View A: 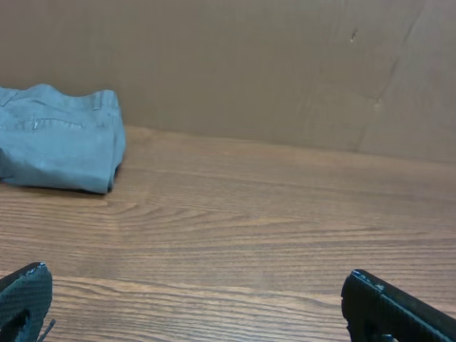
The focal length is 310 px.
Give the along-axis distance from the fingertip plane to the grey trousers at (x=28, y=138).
Approximately 32.4cm.
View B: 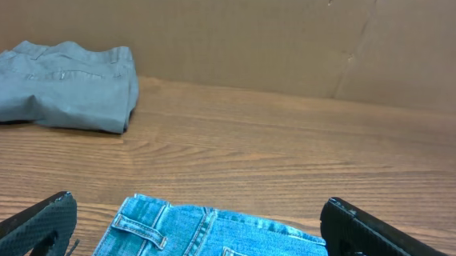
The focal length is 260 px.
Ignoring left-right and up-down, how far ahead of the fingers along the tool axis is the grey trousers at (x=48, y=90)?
29.9cm more.
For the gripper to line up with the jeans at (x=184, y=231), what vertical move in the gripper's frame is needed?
Target offset 15.4cm down.
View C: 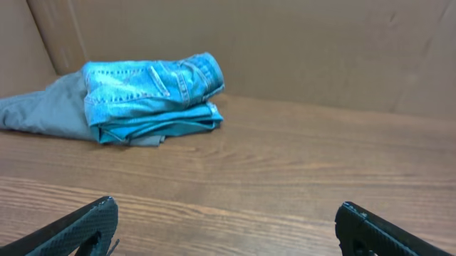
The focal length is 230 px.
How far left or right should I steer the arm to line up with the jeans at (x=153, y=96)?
It comes to 12.7cm left.
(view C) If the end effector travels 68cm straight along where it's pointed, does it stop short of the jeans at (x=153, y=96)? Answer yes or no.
No.
